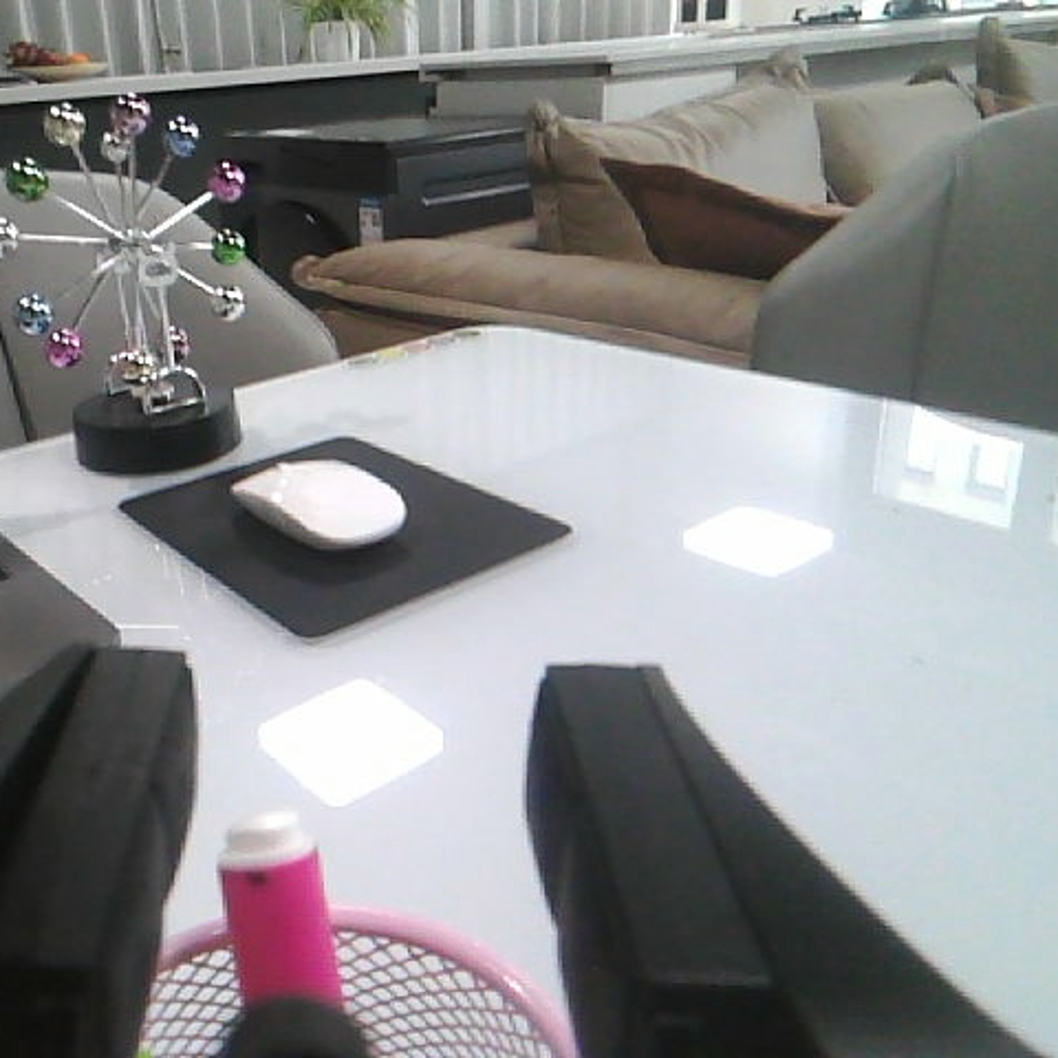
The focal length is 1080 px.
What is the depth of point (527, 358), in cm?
84.2
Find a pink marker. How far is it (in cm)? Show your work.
Pixel: (272, 876)
Opposite edges: (229, 922), (324, 904)
Span in the image = √((324 - 229)² + (922 - 904)²) = 97 px
Real span ≈ 1.5 cm
Depth = focal length × real span / span in the image = 1080 × 1.5 / 97 = 16.7 cm
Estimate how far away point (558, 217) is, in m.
1.741
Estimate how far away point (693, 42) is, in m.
2.172
